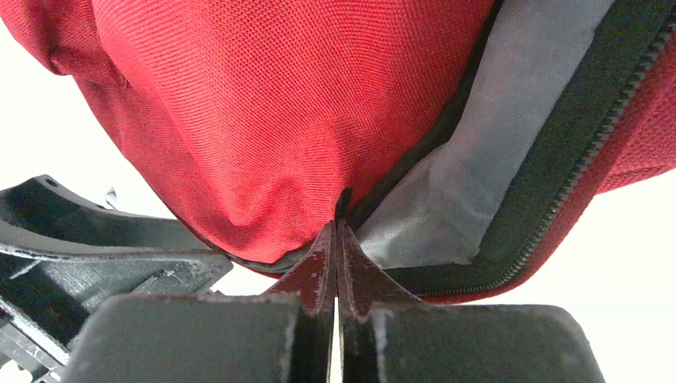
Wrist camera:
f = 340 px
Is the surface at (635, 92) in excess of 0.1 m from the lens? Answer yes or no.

no

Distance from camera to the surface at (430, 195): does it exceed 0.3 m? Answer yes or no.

no

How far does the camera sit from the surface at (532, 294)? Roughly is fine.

0.13 m

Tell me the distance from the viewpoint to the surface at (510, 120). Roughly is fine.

0.09 m

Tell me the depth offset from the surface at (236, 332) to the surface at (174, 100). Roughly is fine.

0.10 m

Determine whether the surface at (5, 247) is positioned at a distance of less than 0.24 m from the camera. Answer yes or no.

yes

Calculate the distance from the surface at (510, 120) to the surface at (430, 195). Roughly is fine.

0.04 m

